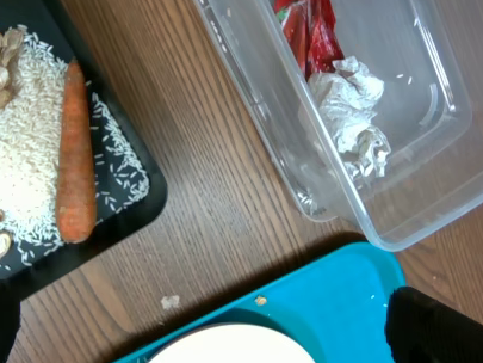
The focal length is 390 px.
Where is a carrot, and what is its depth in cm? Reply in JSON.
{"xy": [76, 189], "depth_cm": 26.5}
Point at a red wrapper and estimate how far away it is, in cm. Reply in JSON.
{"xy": [302, 4], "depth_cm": 29.0}
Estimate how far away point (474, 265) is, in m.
0.391
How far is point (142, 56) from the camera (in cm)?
29.3
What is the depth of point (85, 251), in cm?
29.0
